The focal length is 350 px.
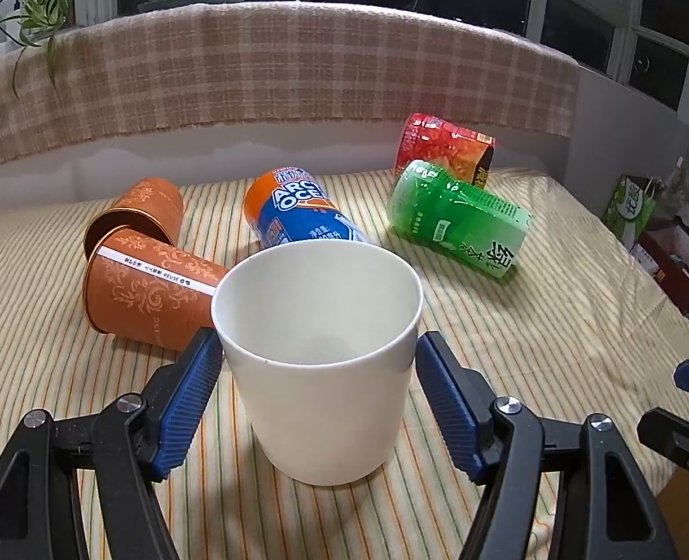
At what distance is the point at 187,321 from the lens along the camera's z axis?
0.168 meters

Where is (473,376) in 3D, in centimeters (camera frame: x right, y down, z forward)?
(3.7, 2.8, 9.3)

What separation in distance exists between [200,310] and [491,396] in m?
0.142

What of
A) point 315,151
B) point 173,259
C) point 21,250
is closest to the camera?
point 173,259

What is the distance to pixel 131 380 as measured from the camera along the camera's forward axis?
0.179m

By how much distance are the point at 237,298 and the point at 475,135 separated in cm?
30.1

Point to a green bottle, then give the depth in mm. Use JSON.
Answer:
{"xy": [456, 217], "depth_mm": 265}

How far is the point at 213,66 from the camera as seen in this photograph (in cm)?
28.3

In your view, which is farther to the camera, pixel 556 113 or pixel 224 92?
pixel 556 113

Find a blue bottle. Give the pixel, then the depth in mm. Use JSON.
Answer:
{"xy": [304, 217], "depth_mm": 215}

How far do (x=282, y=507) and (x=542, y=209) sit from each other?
0.391m

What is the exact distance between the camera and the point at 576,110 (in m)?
0.434

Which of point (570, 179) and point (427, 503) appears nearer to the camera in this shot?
point (427, 503)

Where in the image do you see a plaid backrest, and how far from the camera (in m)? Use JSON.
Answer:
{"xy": [259, 75], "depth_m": 0.303}

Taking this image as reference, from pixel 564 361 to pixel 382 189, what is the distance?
0.255 metres

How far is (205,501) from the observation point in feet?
0.454

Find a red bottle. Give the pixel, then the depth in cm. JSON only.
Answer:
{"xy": [445, 143], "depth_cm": 31.5}

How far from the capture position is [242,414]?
179mm

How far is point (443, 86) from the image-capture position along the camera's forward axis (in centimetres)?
36.1

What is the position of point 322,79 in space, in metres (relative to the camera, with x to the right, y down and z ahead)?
(-0.020, -0.210, 0.324)

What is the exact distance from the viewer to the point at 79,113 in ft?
0.861

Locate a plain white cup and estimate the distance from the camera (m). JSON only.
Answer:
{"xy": [324, 369], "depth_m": 0.091}
